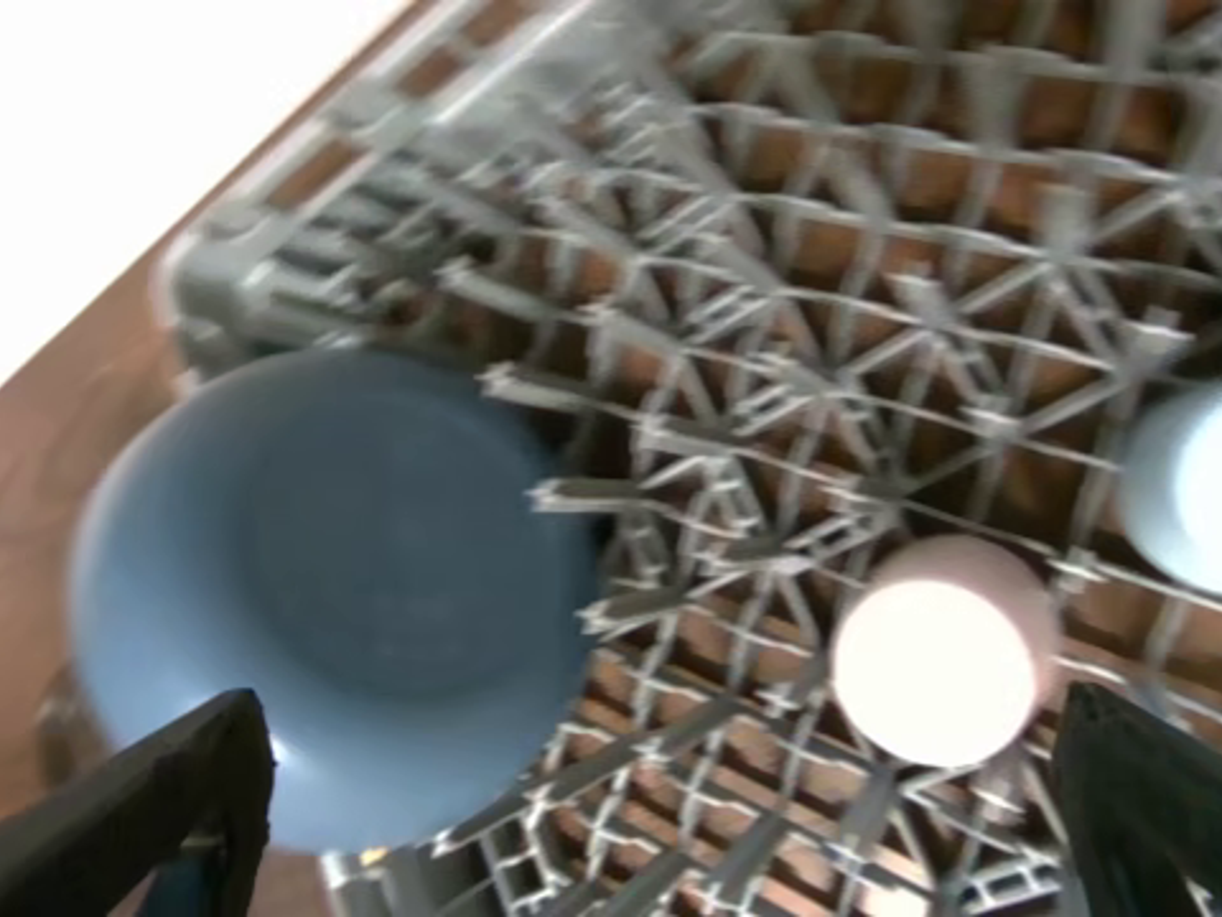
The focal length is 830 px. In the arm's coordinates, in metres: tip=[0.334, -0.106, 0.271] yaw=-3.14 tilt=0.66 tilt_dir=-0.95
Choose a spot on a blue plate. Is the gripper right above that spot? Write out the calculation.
Blue plate: pixel (324, 564)
Going straight down, the gripper lands at: (905, 619)
Offset right in the picture ≈ -0.176 m
Offset up in the picture ≈ 0.015 m
Picture right, in the arm's axes = (cos(yaw), sin(yaw)) = (cos(-3.14), sin(-3.14)) = (-1.000, -0.002)
Picture up, in the arm's axes = (-sin(yaw), cos(yaw)) = (0.002, -1.000)
Move = offset right × picture right + offset up × picture up = -0.176 × (-1.000, -0.002) + 0.015 × (0.002, -1.000) = (0.176, -0.015) m
Target = tip + move = (0.334, -0.106) + (0.176, -0.015) = (0.510, -0.121) m
Length of the move = √(0.176² + (-0.015)²) = 0.177 m
Lined up (within 0.02 m)? 0.177 ≥ 0.02, so no
